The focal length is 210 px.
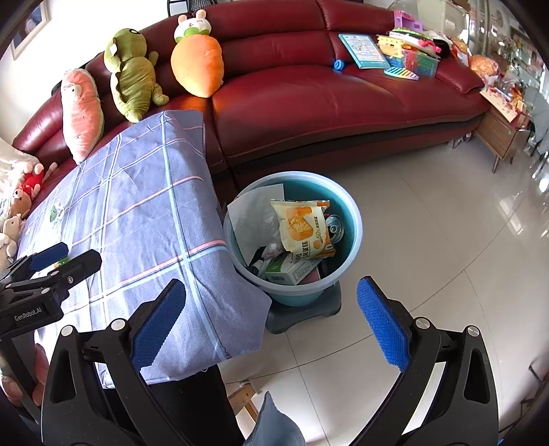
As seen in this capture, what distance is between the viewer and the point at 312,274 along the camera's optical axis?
40.1 cm

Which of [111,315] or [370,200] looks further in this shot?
[370,200]

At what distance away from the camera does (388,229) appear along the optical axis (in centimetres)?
78.4

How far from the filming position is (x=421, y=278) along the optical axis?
2.132ft

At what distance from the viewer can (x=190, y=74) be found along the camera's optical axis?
0.707 m

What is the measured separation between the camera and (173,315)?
93mm

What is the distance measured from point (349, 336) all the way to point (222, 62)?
1.217 m

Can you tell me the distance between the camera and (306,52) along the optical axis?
0.855 m

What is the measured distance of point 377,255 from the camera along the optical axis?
28.87 inches

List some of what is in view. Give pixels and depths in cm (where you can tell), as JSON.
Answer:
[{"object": "teal trash bin", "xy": [347, 219], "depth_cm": 36.9}, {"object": "wooden side table", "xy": [504, 134]}, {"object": "floor", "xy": [428, 247], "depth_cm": 70.7}, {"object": "yellow snack bag", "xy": [304, 227], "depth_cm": 35.3}, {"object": "dark red sofa", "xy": [326, 96], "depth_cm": 60.6}]

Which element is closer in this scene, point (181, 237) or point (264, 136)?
point (181, 237)

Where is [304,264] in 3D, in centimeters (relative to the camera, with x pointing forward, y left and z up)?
(38.8, -6.2, -8.0)

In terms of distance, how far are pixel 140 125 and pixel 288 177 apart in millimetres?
541

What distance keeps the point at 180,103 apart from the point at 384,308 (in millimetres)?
988

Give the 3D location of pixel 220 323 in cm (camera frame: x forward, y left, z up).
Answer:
(21.9, 6.0, -11.8)

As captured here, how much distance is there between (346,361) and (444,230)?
0.715 metres

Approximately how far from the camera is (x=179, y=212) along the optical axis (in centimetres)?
30.9
